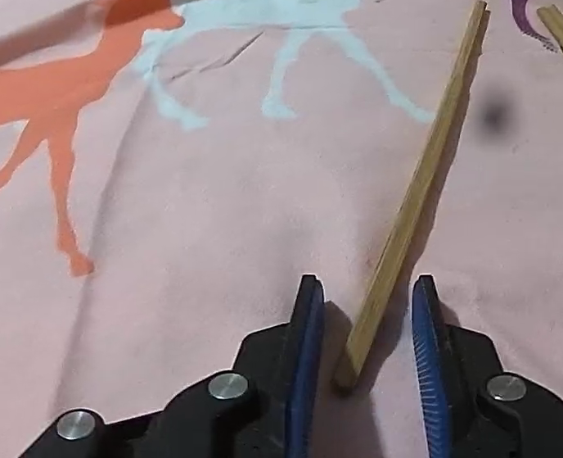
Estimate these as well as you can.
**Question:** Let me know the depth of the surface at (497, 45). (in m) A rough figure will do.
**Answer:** 0.20 m

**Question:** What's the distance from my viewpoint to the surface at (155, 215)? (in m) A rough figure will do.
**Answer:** 0.16 m

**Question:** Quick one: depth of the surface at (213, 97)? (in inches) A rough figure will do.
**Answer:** 8 in

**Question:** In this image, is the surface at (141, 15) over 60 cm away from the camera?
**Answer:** No

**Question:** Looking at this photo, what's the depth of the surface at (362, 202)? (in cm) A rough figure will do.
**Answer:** 15 cm

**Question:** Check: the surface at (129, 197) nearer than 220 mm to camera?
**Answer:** Yes

